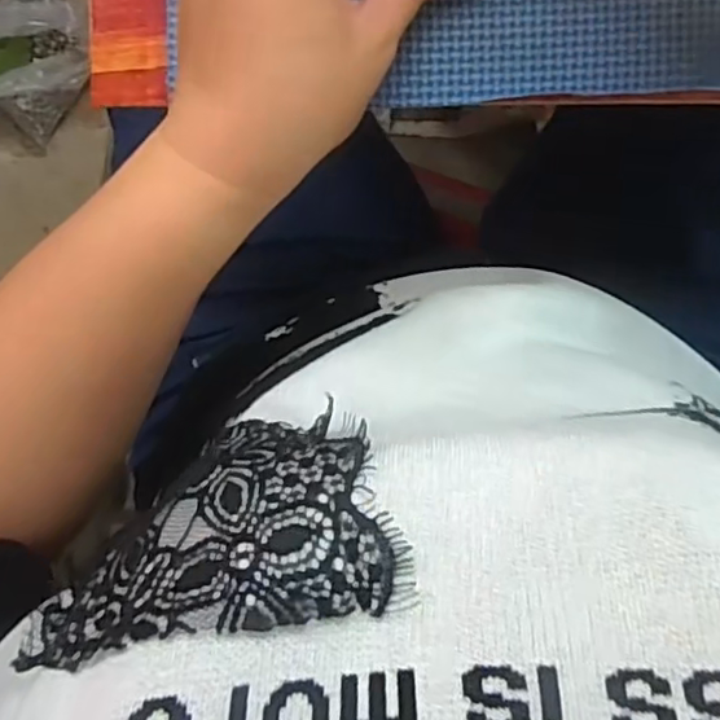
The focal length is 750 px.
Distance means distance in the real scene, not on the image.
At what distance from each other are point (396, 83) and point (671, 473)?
0.521 feet

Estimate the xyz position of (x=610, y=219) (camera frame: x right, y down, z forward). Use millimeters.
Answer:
(154, -92, 460)

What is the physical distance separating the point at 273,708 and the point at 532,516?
0.251 feet

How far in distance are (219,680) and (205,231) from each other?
0.128m

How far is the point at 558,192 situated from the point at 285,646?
0.366 meters

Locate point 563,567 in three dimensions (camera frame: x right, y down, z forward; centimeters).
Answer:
(4.9, 4.6, 20.0)

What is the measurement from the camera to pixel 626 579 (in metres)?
0.196

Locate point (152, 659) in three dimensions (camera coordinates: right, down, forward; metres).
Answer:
(-0.047, 0.063, 0.186)

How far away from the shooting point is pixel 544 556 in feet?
0.663

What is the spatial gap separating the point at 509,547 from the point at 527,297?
176 millimetres

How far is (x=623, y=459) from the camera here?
0.213 m

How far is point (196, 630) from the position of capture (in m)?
0.189

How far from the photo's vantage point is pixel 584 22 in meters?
0.263

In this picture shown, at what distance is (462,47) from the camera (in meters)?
0.266

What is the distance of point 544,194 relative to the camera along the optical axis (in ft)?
1.580

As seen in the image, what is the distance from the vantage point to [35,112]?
867 mm

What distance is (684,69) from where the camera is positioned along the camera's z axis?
271 millimetres
